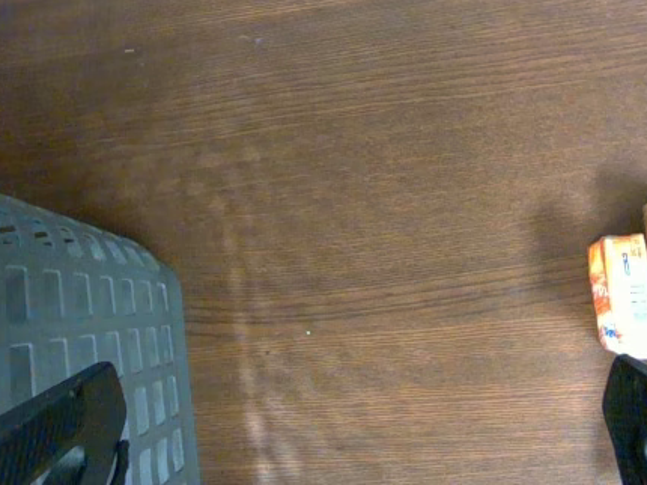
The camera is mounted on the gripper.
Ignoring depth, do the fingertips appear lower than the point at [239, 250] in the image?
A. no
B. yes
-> B
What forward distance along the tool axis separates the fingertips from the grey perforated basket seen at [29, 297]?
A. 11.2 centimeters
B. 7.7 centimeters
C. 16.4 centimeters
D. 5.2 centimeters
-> A
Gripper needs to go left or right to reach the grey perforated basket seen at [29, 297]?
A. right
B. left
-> B
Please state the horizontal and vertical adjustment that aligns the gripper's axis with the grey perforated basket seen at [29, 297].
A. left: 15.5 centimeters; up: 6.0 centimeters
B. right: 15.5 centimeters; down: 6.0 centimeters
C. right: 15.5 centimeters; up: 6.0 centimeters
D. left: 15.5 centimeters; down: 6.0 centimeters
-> D
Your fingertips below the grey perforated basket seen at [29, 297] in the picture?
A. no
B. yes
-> B
